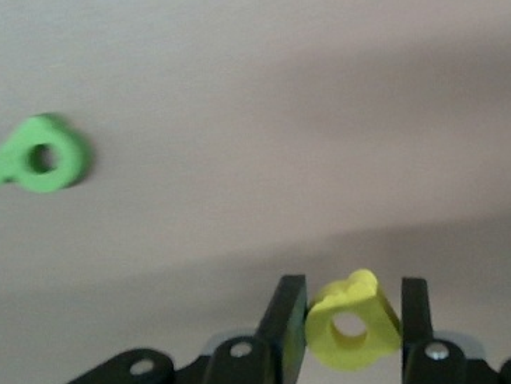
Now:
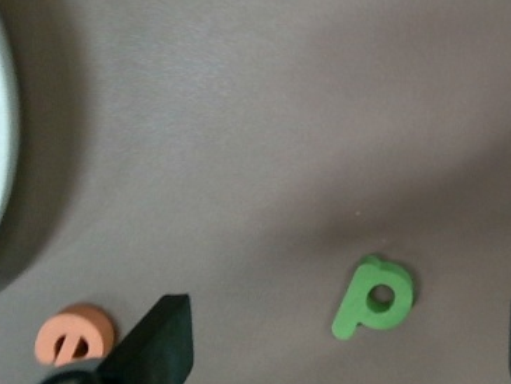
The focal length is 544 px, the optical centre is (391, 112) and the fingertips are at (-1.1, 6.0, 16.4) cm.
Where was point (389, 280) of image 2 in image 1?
[56, 145]
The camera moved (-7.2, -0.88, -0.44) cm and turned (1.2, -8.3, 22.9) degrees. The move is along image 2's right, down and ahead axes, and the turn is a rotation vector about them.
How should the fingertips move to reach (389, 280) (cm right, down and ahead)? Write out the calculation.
In image 1: (56, 145)
Lens distortion: small
With the camera's turn undone = (56, 145) rotated by (-1.2, 8.3, -22.9) degrees = (191, 258)
Parallax in x = 191 - 389 = -198 px
Pixels from centre = 191 - 391 = -200 px
Depth = (focal length · move right - pixels from centre · move ahead) / parallax = (544 · (-7.2) - (-200) · (-0.44)) / (-198) = (-3916.8 - 88) / (-198) = -4004.8 / (-198) = 20.2 cm
Right of the camera = (x - centre x) · depth / focal length = (389 - 391) · 20.2 / 544 = -0.1 cm
Down from the camera = (y - centre y) · depth / focal length = (280 - 112) · 20.2 / 544 = 6.2 cm
Offset = (right, down, depth) - fingertips = (-0.1, 6.2, 20.2) - (-1.1, 6.0, 16.4) = (1.0, 0.2, 3.8) cm
Between the fingers? no
